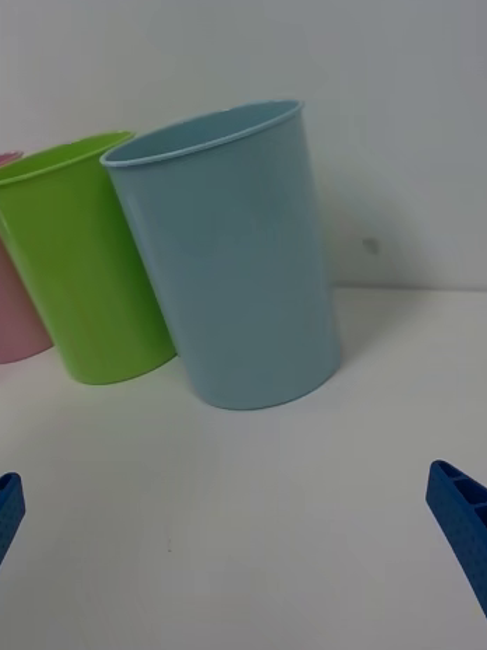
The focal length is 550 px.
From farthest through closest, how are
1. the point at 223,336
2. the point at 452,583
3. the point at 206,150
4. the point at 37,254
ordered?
the point at 37,254 → the point at 223,336 → the point at 206,150 → the point at 452,583

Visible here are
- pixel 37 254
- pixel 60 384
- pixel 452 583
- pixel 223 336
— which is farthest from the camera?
pixel 60 384

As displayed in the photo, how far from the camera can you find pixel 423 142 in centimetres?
50.1

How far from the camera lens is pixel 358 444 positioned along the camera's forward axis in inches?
15.84

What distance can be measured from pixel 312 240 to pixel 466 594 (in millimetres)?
257

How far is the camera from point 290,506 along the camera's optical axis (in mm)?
367

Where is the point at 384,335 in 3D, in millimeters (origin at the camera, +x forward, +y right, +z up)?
(525, 132, -10)

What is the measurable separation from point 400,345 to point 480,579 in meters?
0.396

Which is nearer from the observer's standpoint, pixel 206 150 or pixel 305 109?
pixel 206 150

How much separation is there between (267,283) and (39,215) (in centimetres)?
21.5

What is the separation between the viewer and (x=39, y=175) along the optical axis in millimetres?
453

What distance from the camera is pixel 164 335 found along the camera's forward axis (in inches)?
22.11

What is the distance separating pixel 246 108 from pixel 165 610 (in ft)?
1.313

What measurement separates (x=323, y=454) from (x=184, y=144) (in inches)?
12.06

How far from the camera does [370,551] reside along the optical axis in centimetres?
32.3

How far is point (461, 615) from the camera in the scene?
27.9cm

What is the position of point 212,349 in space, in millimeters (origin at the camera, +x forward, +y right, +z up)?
(446, -26, -20)

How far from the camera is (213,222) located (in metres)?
0.386

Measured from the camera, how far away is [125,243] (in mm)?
502

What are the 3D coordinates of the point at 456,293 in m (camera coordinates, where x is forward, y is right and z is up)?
(0.557, 0.213, 0.032)

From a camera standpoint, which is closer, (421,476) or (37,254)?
(421,476)

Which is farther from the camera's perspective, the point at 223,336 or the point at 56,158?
the point at 56,158

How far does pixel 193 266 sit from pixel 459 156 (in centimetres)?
26.6
